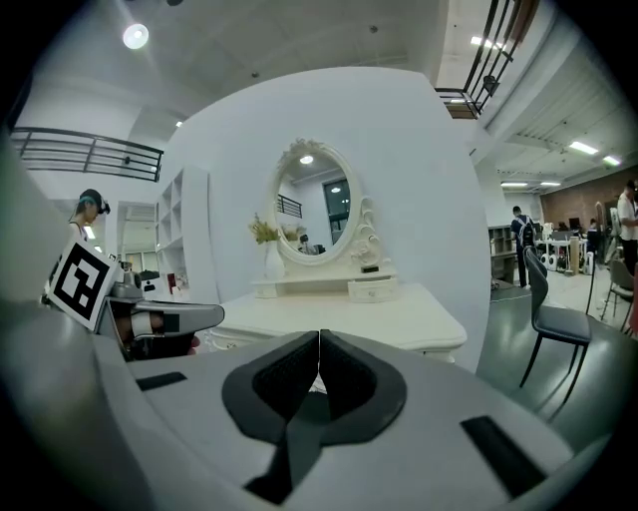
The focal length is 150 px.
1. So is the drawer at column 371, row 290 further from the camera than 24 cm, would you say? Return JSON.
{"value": true}
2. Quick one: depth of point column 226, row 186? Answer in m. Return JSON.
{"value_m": 1.05}
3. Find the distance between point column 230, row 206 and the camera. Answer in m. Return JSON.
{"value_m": 1.04}
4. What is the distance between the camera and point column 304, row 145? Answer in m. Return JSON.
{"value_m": 0.71}
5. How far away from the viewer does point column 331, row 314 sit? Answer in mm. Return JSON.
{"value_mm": 451}
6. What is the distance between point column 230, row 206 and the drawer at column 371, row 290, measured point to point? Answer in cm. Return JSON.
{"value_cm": 114}
